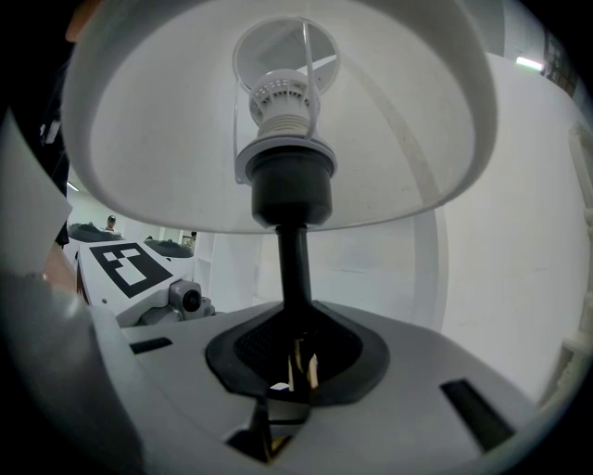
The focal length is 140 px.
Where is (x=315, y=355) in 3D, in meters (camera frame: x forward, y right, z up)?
(0.085, 0.012, -0.090)

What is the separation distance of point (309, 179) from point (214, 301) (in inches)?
26.54

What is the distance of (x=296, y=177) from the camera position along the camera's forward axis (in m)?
0.09

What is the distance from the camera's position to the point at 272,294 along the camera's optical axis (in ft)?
2.10

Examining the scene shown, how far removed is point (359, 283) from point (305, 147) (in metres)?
0.45

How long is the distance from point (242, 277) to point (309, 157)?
682 mm

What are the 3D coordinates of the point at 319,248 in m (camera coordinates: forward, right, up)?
(0.531, 0.076, -0.051)

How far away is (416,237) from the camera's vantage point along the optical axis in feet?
1.10

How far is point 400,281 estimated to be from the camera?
34.8 centimetres

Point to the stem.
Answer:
(294,270)

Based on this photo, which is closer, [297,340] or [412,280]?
[297,340]

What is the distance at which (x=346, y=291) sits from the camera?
448 millimetres

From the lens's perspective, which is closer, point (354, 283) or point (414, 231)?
point (414, 231)

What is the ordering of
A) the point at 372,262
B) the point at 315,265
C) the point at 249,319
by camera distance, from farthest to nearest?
the point at 315,265 → the point at 372,262 → the point at 249,319

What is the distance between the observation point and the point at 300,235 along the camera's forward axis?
96 millimetres

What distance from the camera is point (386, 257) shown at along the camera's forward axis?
390mm

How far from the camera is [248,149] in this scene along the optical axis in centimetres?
9.3

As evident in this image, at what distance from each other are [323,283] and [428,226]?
1.267 ft
